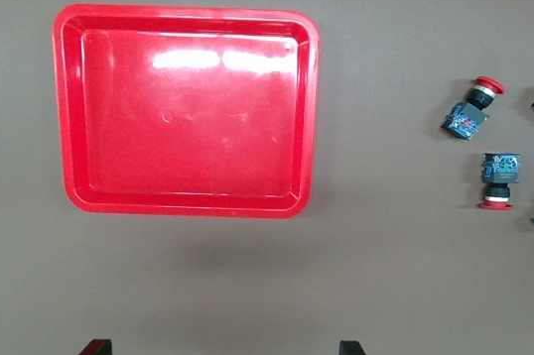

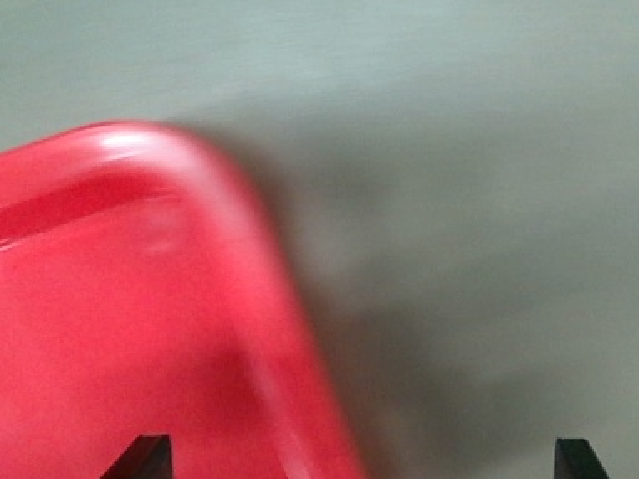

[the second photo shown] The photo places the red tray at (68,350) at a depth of 208mm.
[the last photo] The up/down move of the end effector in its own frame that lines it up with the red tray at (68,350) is 12mm up.
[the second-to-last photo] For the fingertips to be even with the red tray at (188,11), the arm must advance 323mm.
